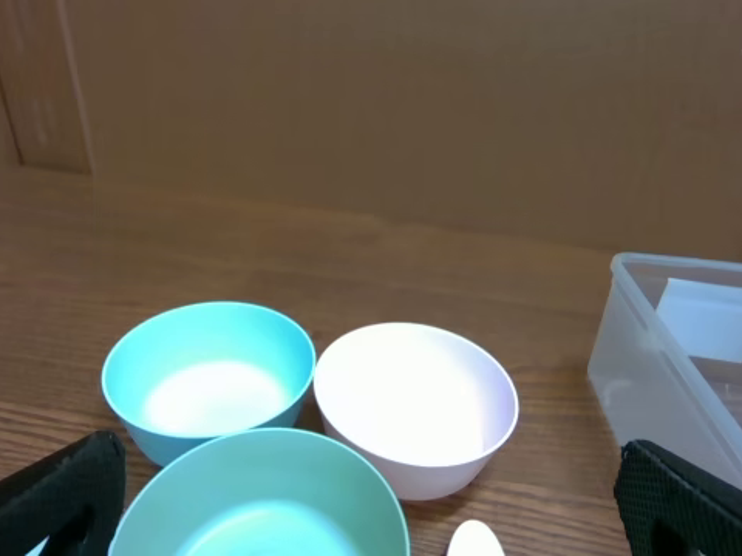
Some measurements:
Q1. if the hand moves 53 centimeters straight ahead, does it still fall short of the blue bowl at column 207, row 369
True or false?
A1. false

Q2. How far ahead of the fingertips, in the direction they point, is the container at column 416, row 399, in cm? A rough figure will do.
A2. 20 centimeters

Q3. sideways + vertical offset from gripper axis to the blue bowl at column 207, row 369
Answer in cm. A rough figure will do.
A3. left: 12 centimeters, then down: 14 centimeters

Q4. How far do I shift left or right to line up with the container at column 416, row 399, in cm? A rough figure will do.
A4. right: 3 centimeters

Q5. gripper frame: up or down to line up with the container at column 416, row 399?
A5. down

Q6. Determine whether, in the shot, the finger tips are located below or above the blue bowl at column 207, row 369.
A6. below

